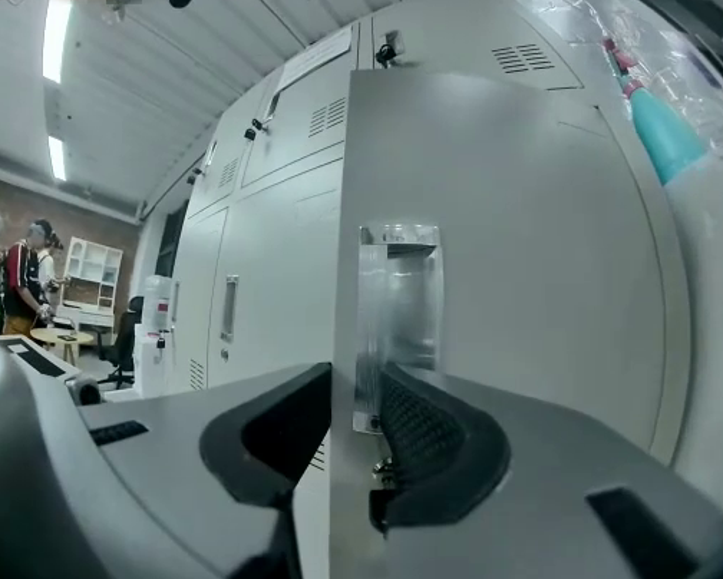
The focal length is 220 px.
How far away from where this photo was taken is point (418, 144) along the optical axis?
120 mm

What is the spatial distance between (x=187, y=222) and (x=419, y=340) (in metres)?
0.691

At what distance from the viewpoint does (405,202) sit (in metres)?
0.118

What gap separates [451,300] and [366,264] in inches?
2.02

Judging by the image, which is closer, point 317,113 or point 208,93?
point 317,113

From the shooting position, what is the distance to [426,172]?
11.8 cm

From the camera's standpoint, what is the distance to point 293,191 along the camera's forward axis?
28.2cm

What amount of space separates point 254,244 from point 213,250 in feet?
0.511

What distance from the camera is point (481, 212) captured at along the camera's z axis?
11.4cm

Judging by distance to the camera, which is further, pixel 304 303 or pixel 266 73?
pixel 266 73

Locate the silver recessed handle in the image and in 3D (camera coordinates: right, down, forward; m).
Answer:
[398, 301], at (0.020, 0.007, 0.118)

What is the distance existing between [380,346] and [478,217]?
94 mm

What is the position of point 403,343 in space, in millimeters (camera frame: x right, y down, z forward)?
(23, 30, 117)

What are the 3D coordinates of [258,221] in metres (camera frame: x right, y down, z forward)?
(-0.166, -0.107, 0.314)

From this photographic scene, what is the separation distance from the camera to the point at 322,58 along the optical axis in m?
0.310

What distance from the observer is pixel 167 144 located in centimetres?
162.7

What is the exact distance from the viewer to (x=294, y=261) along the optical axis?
0.263 meters

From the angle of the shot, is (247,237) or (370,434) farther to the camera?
(247,237)

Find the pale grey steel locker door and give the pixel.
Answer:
(528, 323)
